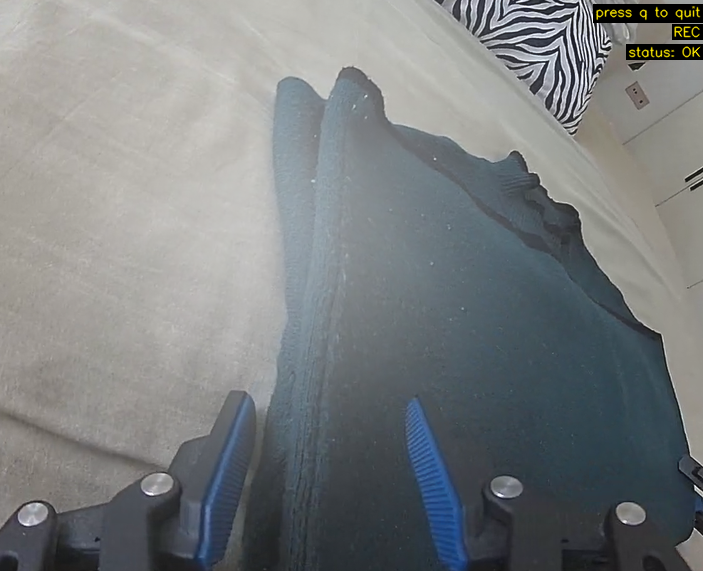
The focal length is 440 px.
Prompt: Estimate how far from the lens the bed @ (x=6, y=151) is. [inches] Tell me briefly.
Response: Close to 4 inches.

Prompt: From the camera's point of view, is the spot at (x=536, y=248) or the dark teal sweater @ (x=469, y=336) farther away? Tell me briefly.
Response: the spot at (x=536, y=248)

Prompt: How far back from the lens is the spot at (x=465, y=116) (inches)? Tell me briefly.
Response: I'd estimate 14 inches.

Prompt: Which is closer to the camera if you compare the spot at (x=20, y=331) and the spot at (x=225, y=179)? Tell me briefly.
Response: Going with the spot at (x=20, y=331).

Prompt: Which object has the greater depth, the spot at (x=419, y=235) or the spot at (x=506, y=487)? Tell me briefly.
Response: The spot at (x=419, y=235) is more distant.

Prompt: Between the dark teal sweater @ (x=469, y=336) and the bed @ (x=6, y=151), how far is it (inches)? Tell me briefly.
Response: Roughly 8 inches in a straight line.

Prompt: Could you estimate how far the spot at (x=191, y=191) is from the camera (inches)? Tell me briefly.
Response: It's 6 inches away.

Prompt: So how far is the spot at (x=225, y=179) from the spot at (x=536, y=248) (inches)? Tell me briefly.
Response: That's roughly 9 inches.

